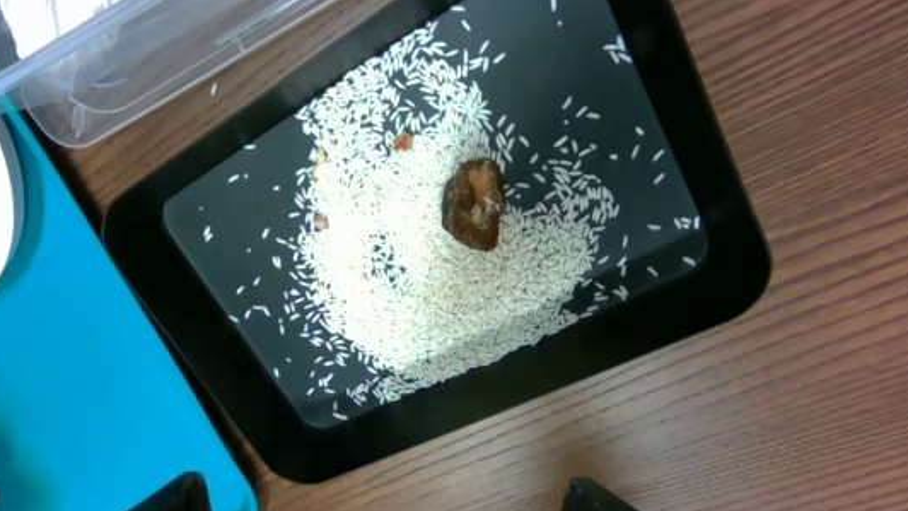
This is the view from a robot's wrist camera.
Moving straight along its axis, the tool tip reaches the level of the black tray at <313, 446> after 20.0cm.
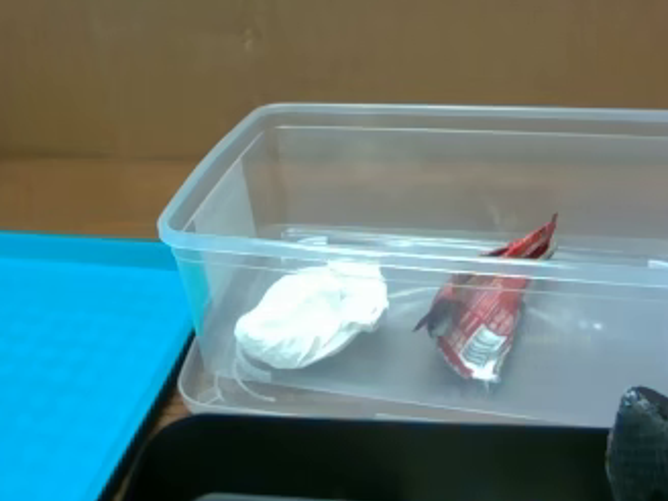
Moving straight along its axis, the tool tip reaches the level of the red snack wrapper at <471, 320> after 17.6cm.
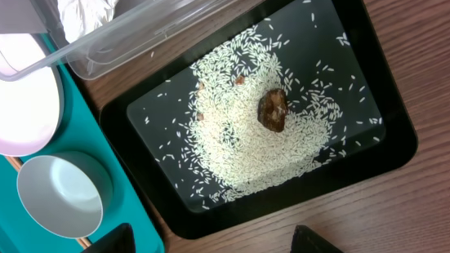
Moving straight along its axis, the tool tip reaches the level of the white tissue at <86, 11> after 20.2cm.
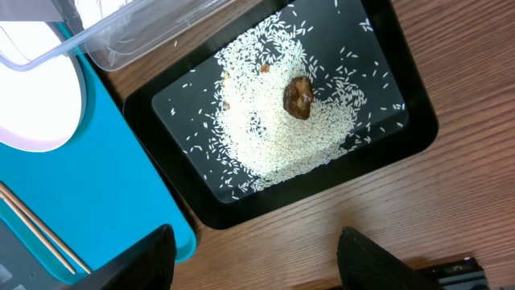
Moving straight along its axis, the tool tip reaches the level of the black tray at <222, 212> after 20.0cm.
